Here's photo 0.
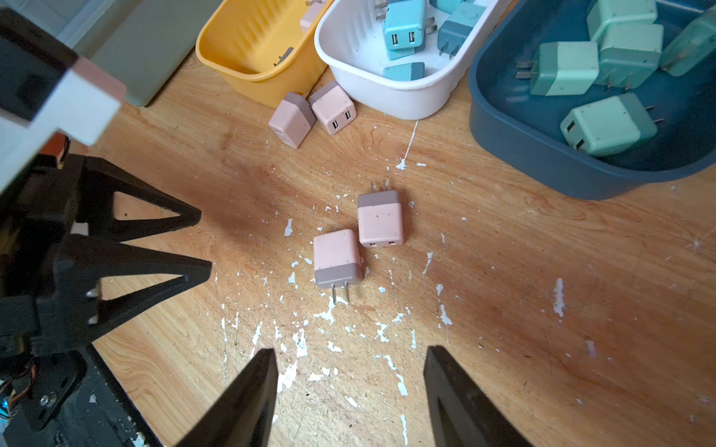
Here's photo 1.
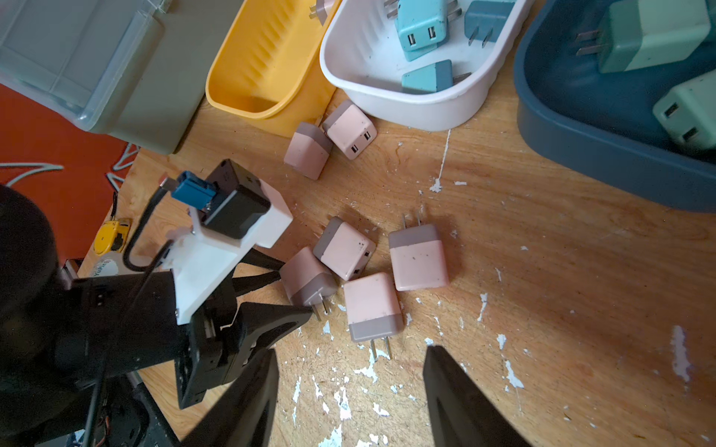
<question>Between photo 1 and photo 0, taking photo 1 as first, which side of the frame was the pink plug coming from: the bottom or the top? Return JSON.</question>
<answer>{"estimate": "the top"}</answer>
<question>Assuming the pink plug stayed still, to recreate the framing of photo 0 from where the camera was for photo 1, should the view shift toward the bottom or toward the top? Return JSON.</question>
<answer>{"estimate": "toward the top"}</answer>
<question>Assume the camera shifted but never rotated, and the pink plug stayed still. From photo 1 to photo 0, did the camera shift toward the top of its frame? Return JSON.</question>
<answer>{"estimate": "yes"}</answer>
